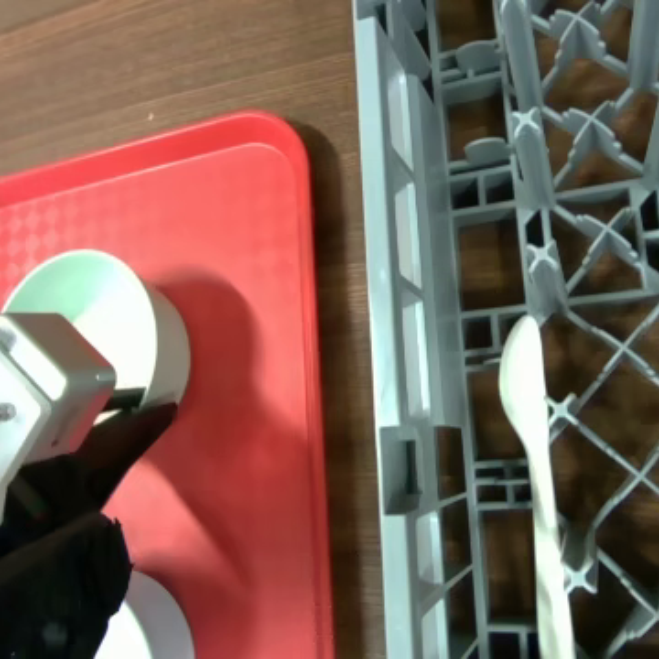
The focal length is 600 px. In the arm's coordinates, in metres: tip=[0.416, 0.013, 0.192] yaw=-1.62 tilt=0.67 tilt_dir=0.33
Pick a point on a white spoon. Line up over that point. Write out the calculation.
White spoon: pixel (540, 473)
Where the gripper would land: (517, 479)
Offset right in the picture ~ 0.012 m
Offset up in the picture ~ 0.005 m
Picture right, in the arm's axes = (cos(yaw), sin(yaw)) = (cos(-1.62), sin(-1.62)) = (-0.049, -0.999)
Picture up, in the arm's axes = (-sin(yaw), cos(yaw)) = (0.999, -0.049)
Move = offset right * picture right + offset up * picture up = 0.012 * (-0.049, -0.999) + 0.005 * (0.999, -0.049) = (0.004, -0.012) m
Goal = tip + move = (0.416, 0.013) + (0.004, -0.012) = (0.420, 0.001) m
Distance to move = sqrt(0.004**2 + (-0.012)**2) = 0.013 m
Already lined up (within 0.02 m)? 0.013 < 0.02, so yes
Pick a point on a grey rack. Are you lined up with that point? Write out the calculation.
Grey rack: pixel (392, 238)
Where the gripper would land: (517, 479)
Offset right in the picture ~ -0.035 m
Offset up in the picture ~ 0.090 m
Picture right, in the arm's axes = (cos(yaw), sin(yaw)) = (cos(-1.62), sin(-1.62)) = (-0.049, -0.999)
Picture up, in the arm's axes = (-sin(yaw), cos(yaw)) = (0.999, -0.049)
Move = offset right * picture right + offset up * picture up = -0.035 * (-0.049, -0.999) + 0.090 * (0.999, -0.049) = (0.092, 0.031) m
Goal = tip + move = (0.416, 0.013) + (0.092, 0.031) = (0.508, 0.044) m
Distance to move = sqrt(0.092**2 + 0.031**2) = 0.097 m
Lined up (within 0.02 m)? 0.097 >= 0.02, so no
